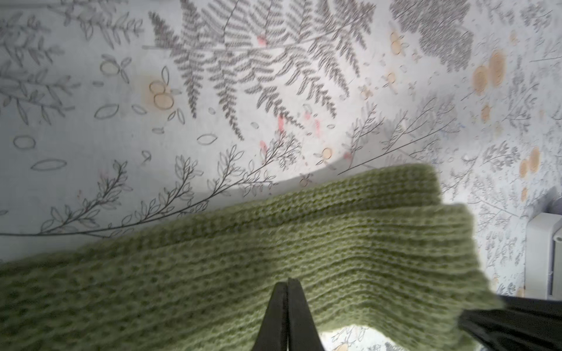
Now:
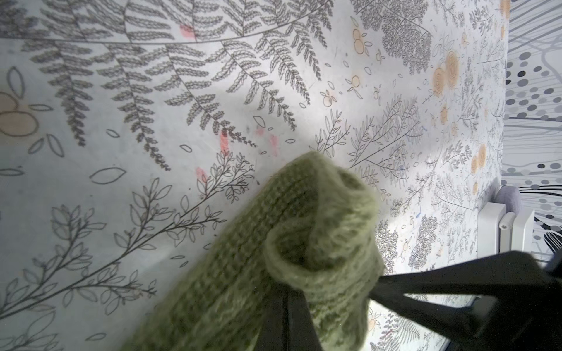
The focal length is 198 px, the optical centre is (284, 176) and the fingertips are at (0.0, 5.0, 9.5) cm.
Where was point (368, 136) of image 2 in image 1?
[401, 128]
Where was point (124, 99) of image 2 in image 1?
[220, 88]
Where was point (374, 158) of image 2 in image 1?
[406, 149]
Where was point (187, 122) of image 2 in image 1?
[257, 106]
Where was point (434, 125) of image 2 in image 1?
[473, 123]
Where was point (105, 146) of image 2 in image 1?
[207, 119]
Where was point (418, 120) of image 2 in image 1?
[455, 116]
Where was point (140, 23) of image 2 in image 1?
[233, 36]
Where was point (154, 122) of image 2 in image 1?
[236, 105]
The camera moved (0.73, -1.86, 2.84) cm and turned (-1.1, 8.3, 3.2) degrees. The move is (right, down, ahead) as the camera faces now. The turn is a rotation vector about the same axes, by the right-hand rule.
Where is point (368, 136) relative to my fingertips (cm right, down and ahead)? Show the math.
In image 1: (401, 128)
Lens distortion: small
Without the rotation = (401, 128) rotated by (1.1, -8.3, -3.2) degrees = (363, 122)
Parallax in y = 122 - 136 = -14 px
Pixels from centre = 122 - 176 = -54 px
Depth = (focal length * move down - pixels from centre * move ahead) / parallax = (198 * (-1.86) - (-54) * 2.84) / (-14) = (-368.28 - (-153.36)) / (-14) = -214.92 / (-14) = 15.4 cm
Right of the camera: about 6.6 cm
Down from the camera: about -2.9 cm
Offset = (right, down, depth) - fingertips = (6.6, -2.9, 15.4) - (0.0, 5.0, 9.5) = (6.6, -7.9, 5.9) cm
Between the fingers? no
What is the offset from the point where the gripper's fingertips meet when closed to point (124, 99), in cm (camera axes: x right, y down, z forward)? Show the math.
In image 1: (220, 88)
Lens distortion: small
Without the rotation = (220, 88) rotated by (1.1, -8.3, -3.2) degrees = (180, 83)
Parallax in x = 180 - 124 = 56 px
Pixels from centre = 180 - 284 = -104 px
Depth = (focal length * move right - pixels from centre * move ahead) / parallax = (198 * 0.73 - (-104) * 2.84) / 56 = (144.54 - (-295.36)) / 56 = 439.9 / 56 = 7.9 cm
Right of the camera: about -6.4 cm
Down from the camera: about -2.9 cm
Offset = (right, down, depth) - fingertips = (-6.4, -2.9, 7.9) - (0.0, 5.0, 9.5) = (-6.4, -7.9, -1.6) cm
Between the fingers? no
